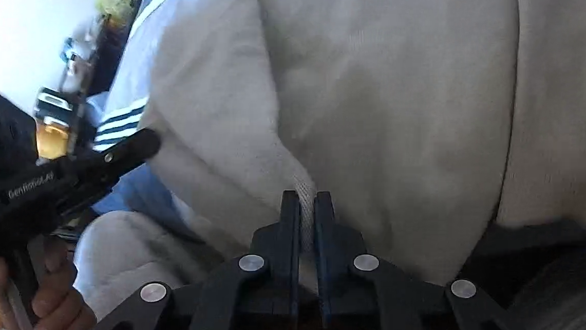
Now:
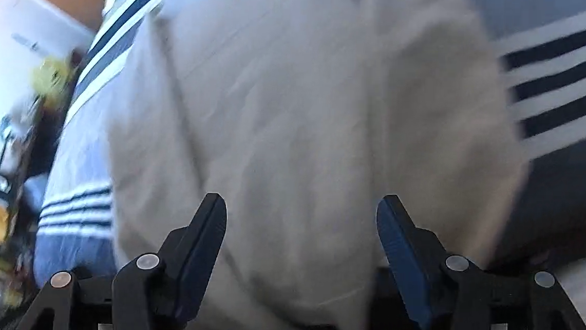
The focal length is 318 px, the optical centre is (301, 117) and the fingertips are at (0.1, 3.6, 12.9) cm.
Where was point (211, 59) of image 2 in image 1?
out of view
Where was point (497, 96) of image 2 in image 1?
out of view
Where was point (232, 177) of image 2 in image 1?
[320, 84]
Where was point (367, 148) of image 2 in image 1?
[504, 64]
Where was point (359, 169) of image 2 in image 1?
[493, 89]
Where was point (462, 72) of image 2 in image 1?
out of view
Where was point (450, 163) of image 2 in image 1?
out of view
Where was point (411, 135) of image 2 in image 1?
[551, 60]
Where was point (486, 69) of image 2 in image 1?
out of view
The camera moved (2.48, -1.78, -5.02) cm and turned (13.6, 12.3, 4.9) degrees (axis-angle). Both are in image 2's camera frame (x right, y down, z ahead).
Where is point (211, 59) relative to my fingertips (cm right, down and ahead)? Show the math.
Match in image 1: out of view, so can't triangulate
Depth by eye ≈ 34.0 cm
Right of the camera ≈ -10.0 cm
Down from the camera ≈ -6.5 cm
From the fingertips = (right, down, depth) - fingertips = (-10.0, -6.5, 34.0) - (0.1, 3.6, 12.9) = (-10.1, -10.1, 21.1) cm
Between the fingers? no
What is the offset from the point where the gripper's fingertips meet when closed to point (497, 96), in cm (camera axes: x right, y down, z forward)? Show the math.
Match in image 1: out of view, so can't triangulate
Depth by eye ≈ 17.0 cm
Right of the camera ≈ 12.2 cm
Down from the camera ≈ -1.3 cm
From the fingertips = (right, down, depth) - fingertips = (12.2, -1.3, 17.0) - (0.1, 3.6, 12.9) = (12.1, -4.9, 4.1) cm
Between the fingers? no
